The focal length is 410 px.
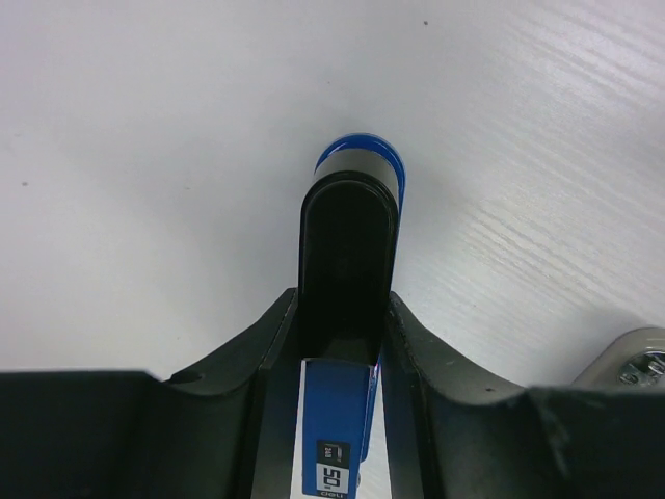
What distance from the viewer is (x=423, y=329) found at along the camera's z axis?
10.5 cm

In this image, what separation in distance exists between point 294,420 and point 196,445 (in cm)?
6.9

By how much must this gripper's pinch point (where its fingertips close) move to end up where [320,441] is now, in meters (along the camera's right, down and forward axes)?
(-0.007, 0.053, 0.003)

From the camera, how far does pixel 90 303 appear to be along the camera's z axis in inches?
9.77

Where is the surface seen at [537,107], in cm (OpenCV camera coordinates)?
(8.4, -6.0, 17.0)

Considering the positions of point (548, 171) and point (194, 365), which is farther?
point (548, 171)

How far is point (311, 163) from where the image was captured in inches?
7.77

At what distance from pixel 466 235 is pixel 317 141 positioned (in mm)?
83

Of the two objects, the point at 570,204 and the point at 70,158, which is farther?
the point at 70,158

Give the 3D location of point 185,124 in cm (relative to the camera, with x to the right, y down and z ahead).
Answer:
(-7.8, -6.5, 20.8)

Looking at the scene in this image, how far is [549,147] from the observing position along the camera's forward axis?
17.3 cm

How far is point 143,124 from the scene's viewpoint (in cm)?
21.3

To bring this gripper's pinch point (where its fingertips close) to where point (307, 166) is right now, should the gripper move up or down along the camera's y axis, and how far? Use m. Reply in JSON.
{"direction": "up", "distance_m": 0.060}

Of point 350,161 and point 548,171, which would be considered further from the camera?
point 548,171

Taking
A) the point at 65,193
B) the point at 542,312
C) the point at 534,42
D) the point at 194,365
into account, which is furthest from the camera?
the point at 65,193

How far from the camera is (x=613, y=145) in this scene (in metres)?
0.17

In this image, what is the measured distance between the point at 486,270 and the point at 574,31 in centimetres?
10.5

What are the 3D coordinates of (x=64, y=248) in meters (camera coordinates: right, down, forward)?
(-0.165, -0.001, 0.243)

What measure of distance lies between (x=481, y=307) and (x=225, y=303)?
13.5 centimetres

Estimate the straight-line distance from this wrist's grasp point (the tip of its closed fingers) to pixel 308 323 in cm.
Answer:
2.7

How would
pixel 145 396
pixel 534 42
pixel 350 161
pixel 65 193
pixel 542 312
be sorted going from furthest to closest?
pixel 65 193, pixel 542 312, pixel 534 42, pixel 350 161, pixel 145 396

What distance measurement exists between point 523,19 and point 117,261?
23.9cm

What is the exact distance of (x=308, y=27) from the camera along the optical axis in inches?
7.23

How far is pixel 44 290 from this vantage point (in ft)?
0.83

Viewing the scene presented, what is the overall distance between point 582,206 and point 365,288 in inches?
4.64

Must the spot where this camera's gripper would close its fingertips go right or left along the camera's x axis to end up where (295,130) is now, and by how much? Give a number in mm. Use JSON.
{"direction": "left", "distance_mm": 21}

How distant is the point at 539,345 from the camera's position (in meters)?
0.19
